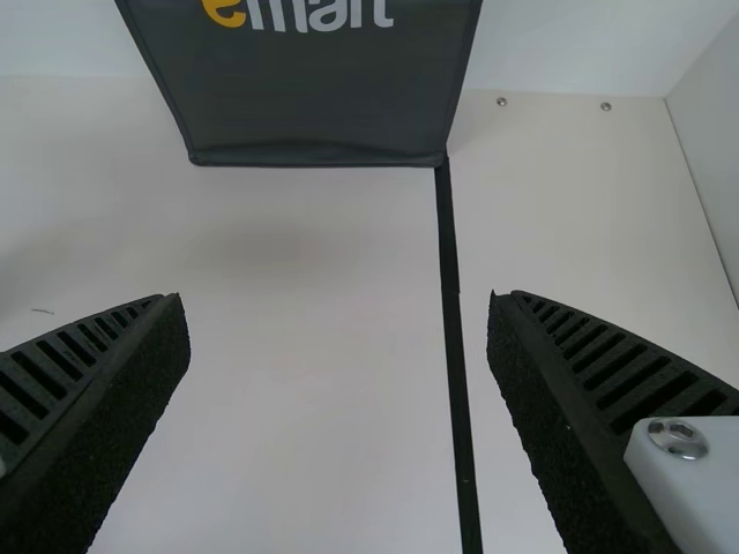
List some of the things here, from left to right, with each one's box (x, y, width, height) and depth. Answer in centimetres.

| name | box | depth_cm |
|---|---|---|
| dark gray shopping bag | [115, 0, 367, 166] | 41.7 |
| black tape strip | [434, 156, 49, 398] | 42.7 |

